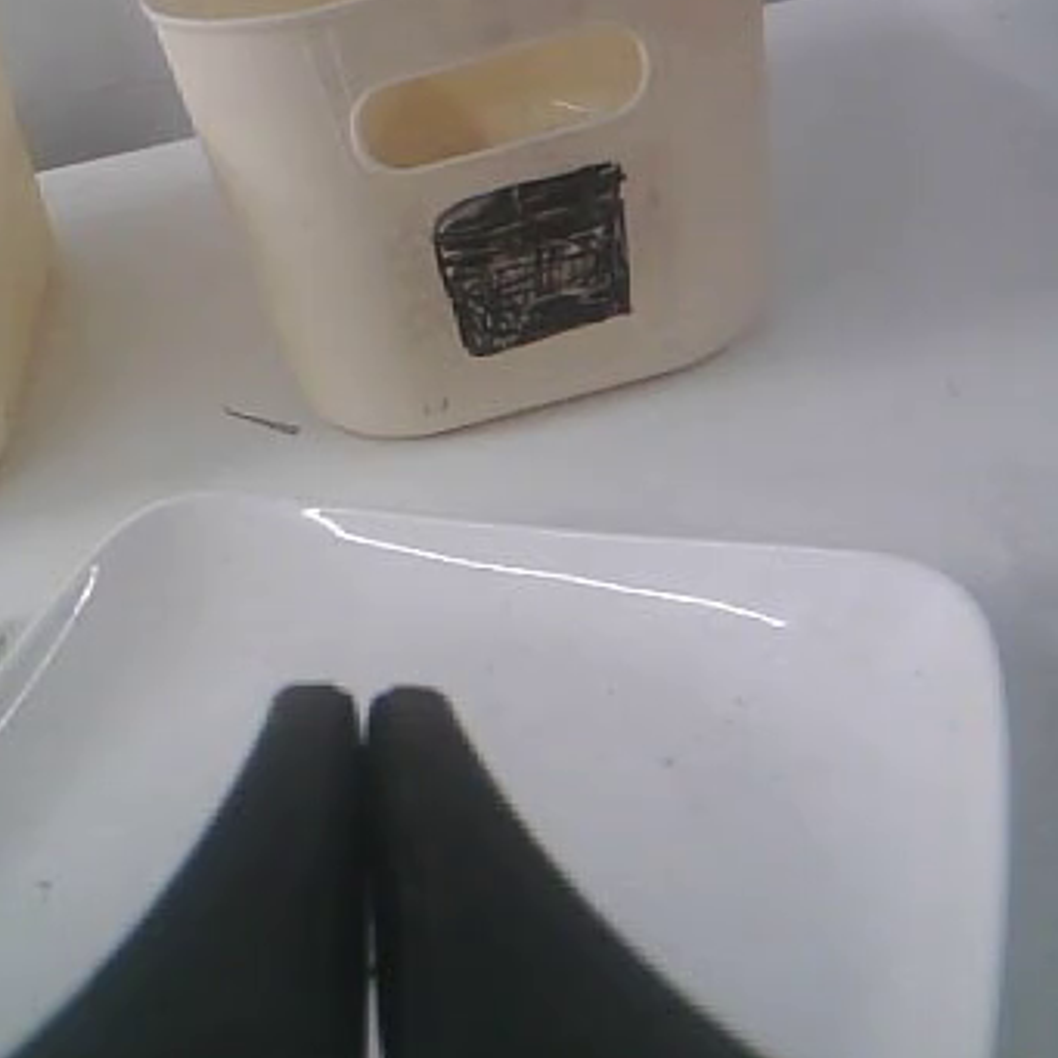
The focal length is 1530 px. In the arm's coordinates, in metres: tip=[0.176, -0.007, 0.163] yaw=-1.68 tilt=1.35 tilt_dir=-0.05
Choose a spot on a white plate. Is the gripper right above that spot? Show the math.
White plate: at (749, 755)
Spot straight below the gripper: below the picture
Offset right in the picture ≈ 0.048 m
Offset up in the picture ≈ 0.126 m
Picture right, in the arm's axes = (cos(yaw), sin(yaw)) = (cos(-1.68), sin(-1.68)) = (-0.109, -0.994)
Picture up, in the arm's axes = (-sin(yaw), cos(yaw)) = (0.994, -0.109)
Move = offset right × picture right + offset up × picture up = 0.048 × (-0.109, -0.994) + 0.126 × (0.994, -0.109) = (0.120, -0.061) m
Target = tip + move = (0.176, -0.007) + (0.120, -0.061) = (0.296, -0.068) m
Distance to move = √(0.120² + (-0.061)²) = 0.135 m
Lined up (within 0.02 m)? 0.135 ≥ 0.02, so no
